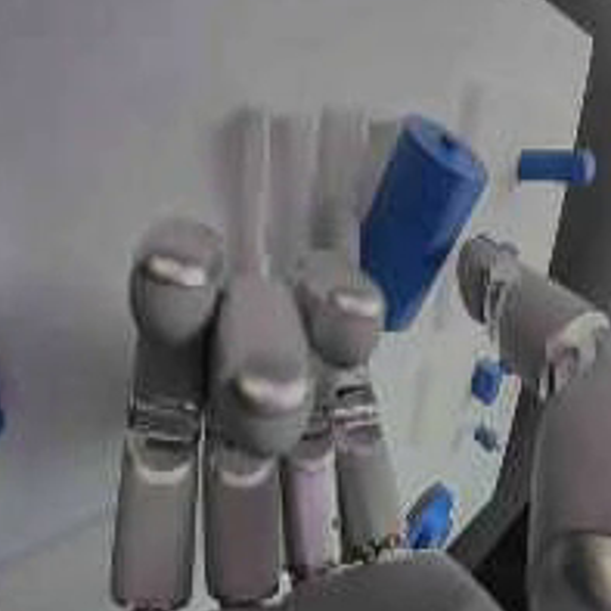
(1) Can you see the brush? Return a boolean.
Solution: false
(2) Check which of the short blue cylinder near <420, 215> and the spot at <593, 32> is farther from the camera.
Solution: Farther: the spot at <593, 32>
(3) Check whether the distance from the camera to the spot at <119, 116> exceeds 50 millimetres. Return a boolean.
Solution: true
